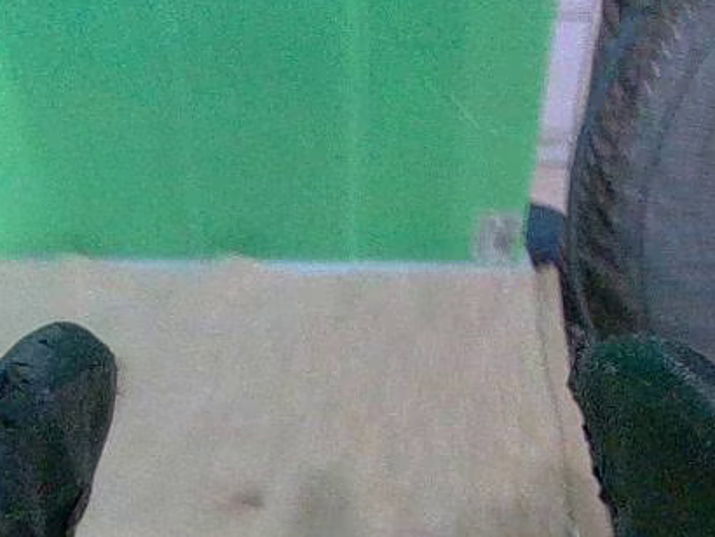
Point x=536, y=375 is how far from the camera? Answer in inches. about 11 inches
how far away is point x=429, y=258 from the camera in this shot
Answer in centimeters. about 38 centimeters
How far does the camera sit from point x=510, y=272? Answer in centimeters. about 36 centimeters
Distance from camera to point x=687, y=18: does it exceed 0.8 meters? nope
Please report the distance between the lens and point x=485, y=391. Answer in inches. about 11 inches
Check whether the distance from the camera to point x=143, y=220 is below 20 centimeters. nope
